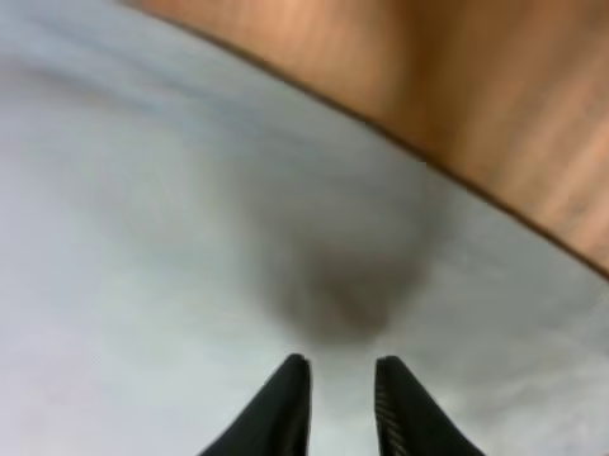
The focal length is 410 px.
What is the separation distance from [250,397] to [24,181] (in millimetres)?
87

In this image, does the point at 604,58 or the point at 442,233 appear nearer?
the point at 604,58

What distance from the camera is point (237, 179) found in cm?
9.3

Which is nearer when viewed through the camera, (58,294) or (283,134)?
(283,134)

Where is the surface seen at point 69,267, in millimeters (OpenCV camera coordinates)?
(-64, 11, 119)

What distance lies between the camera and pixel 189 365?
131 mm

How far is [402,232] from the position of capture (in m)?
0.09

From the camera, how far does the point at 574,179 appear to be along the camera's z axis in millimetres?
77

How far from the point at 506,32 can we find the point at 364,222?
0.05 metres

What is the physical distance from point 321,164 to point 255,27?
0.094 ft

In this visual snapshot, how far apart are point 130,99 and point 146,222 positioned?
3.0 centimetres

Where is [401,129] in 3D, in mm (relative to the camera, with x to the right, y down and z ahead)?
(19, -19, 80)

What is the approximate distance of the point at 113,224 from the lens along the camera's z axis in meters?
0.11

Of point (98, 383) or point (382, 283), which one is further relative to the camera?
point (98, 383)

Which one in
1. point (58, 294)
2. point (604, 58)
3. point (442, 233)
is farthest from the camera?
point (58, 294)

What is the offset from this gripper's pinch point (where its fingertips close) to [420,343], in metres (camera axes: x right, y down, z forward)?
(0.022, -0.004, 0.012)

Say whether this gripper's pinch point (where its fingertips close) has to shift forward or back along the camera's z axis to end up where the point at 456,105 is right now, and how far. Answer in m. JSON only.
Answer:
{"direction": "back", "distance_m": 0.019}

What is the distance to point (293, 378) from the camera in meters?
0.08

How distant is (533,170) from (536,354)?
0.05 meters

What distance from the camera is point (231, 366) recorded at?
0.13 meters

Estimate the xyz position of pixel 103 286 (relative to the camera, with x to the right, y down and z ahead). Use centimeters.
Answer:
(-5.6, 1.6, 12.0)

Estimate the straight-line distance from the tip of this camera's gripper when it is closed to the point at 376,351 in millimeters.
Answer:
20

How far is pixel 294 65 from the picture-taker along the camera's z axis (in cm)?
7.8

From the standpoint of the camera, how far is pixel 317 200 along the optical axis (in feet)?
0.30

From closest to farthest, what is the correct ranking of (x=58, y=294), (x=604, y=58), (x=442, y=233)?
(x=604, y=58)
(x=442, y=233)
(x=58, y=294)

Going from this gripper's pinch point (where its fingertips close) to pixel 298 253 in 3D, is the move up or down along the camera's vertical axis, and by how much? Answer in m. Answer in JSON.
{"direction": "up", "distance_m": 0.028}

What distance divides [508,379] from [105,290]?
0.11m
